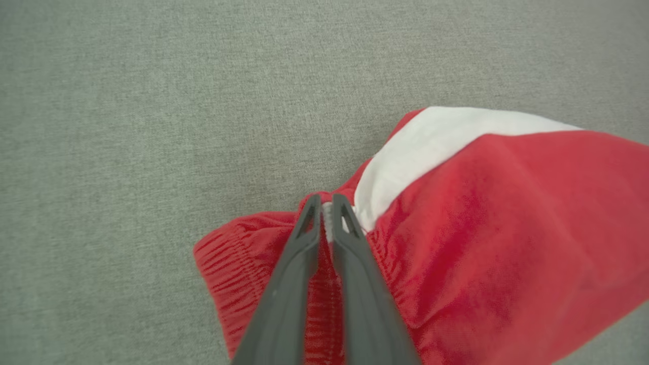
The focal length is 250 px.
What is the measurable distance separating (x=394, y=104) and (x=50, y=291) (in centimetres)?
20.2

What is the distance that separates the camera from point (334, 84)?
0.150m

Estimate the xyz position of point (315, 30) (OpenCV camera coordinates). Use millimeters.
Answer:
(-4, -95, 161)

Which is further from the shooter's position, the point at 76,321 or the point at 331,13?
the point at 331,13

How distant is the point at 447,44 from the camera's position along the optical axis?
17.1 cm

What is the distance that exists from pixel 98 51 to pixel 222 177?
113 mm

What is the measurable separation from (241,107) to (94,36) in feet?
0.349

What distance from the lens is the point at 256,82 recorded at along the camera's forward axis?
0.476ft

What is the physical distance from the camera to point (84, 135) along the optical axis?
128 millimetres

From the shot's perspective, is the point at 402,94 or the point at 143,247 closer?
the point at 143,247

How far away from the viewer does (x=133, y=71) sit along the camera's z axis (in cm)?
14.0

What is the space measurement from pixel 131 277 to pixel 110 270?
0.011 metres

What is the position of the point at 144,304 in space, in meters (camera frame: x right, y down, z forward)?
(-0.083, 0.061, 0.112)

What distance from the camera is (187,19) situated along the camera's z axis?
155mm

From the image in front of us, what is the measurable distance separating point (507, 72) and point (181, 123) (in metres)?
0.216

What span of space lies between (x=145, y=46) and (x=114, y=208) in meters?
0.097

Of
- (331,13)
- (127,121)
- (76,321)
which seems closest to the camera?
(76,321)

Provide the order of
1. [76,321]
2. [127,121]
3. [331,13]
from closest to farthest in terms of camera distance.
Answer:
1. [76,321]
2. [127,121]
3. [331,13]

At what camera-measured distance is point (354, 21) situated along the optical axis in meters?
0.167

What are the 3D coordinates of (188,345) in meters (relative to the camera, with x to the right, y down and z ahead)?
(-0.061, 0.079, 0.111)

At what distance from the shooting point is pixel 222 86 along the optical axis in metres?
0.142

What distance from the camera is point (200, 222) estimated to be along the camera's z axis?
0.123 m

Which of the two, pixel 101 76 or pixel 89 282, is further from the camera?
pixel 101 76
